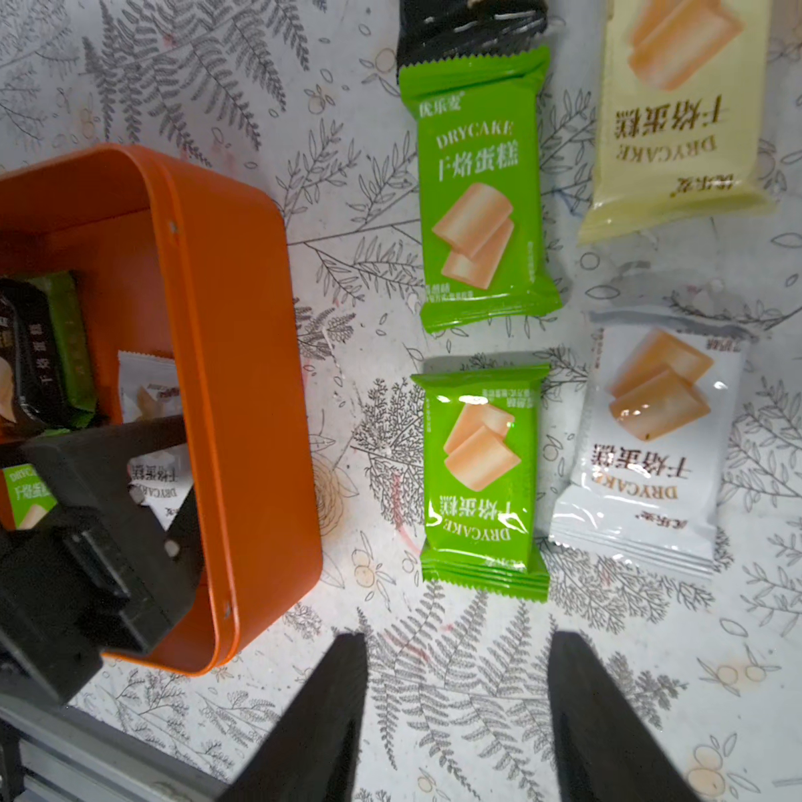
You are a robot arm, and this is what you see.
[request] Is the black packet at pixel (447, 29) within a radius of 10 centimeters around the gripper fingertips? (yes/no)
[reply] No.
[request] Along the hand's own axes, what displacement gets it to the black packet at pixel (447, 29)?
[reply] Left: 0.5 centimeters, then up: 12.5 centimeters, then forward: 12.3 centimeters.
